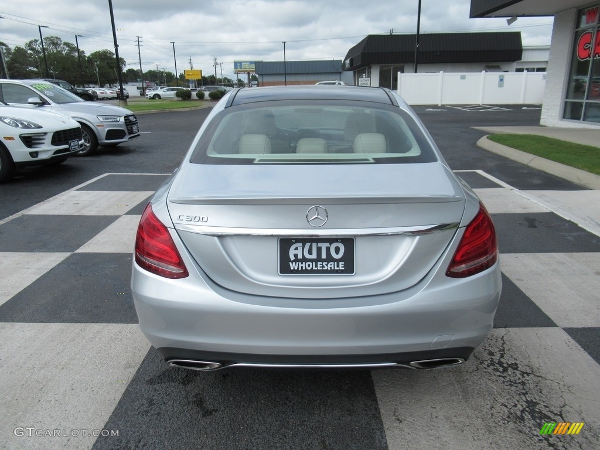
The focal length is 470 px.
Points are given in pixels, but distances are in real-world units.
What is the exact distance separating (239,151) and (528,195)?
5.30 meters

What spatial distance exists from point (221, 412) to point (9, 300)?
7.56 ft

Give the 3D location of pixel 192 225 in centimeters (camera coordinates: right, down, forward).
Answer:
(-48, 0, 207)

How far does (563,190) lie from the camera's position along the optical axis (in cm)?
682

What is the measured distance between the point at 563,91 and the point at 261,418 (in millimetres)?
15920

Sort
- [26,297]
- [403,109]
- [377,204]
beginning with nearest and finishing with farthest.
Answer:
[377,204] < [403,109] < [26,297]

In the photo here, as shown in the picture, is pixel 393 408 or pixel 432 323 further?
pixel 393 408

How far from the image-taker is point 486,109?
26156 mm

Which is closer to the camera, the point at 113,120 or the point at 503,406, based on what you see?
the point at 503,406

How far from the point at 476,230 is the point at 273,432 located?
1.38 metres

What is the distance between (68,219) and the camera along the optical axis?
19.1 feet

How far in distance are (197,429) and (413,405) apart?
113 cm

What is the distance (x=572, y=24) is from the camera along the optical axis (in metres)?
14.1

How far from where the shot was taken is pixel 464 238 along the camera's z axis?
210cm

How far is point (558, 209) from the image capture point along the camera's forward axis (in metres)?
5.91

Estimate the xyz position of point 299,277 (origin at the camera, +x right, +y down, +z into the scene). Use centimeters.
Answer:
(0, 23, 205)

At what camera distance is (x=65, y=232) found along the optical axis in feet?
17.5

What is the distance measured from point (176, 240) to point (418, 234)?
3.53ft

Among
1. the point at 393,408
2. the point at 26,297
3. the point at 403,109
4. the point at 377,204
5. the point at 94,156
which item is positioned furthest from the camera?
the point at 94,156

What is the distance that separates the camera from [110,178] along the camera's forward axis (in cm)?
815

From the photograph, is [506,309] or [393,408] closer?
[393,408]

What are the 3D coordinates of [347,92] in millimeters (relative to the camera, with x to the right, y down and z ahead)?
(351, -976, 3424)

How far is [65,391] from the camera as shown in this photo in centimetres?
259
